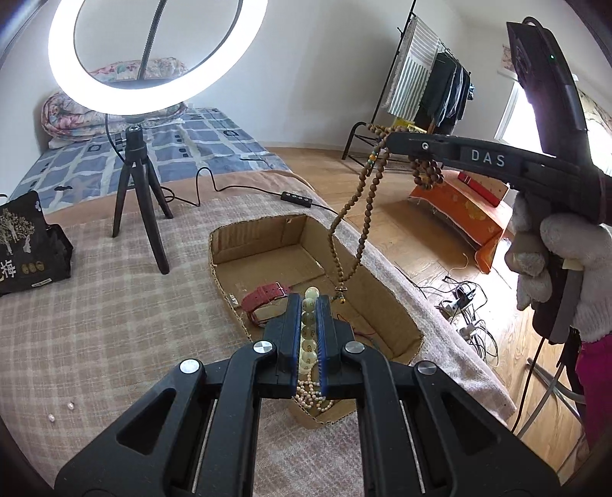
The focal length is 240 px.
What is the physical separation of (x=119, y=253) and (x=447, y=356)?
21.22 inches

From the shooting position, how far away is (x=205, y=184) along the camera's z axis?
488mm

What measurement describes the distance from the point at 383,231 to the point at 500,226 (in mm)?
802

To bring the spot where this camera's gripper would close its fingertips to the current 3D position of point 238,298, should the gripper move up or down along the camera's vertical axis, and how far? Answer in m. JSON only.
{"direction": "down", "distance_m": 0.039}

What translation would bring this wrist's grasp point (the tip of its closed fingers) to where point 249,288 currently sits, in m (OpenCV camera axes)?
(-0.075, 0.028, 0.173)

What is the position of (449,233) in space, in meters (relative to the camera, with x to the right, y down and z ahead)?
(0.983, -0.050, 1.406)

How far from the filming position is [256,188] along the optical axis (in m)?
0.517

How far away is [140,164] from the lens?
0.237 metres

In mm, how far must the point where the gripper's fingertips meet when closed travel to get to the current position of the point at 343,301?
211

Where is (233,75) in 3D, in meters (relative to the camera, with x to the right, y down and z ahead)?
(-0.475, -1.088, 1.212)

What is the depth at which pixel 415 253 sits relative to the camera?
111.0 centimetres

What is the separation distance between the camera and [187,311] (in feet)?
0.841

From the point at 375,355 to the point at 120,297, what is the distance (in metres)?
0.314

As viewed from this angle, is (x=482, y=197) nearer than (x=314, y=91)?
Yes

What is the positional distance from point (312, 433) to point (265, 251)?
0.267m

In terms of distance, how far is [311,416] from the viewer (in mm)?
148

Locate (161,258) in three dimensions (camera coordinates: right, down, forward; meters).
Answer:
(-0.207, 0.025, 0.292)

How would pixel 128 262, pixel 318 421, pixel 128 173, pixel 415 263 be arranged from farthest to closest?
pixel 415 263
pixel 128 262
pixel 128 173
pixel 318 421

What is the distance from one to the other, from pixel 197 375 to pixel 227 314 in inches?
8.84

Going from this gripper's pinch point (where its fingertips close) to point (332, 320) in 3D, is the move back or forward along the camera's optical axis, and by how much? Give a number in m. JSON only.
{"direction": "back", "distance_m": 0.034}

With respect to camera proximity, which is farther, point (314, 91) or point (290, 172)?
point (314, 91)

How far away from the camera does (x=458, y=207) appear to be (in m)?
1.304

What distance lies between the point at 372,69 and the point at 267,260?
2.153m

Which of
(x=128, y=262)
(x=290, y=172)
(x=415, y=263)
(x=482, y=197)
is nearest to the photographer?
(x=128, y=262)

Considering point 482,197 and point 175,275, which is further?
point 482,197

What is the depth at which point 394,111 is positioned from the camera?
1.623 meters

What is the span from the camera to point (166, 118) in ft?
2.639
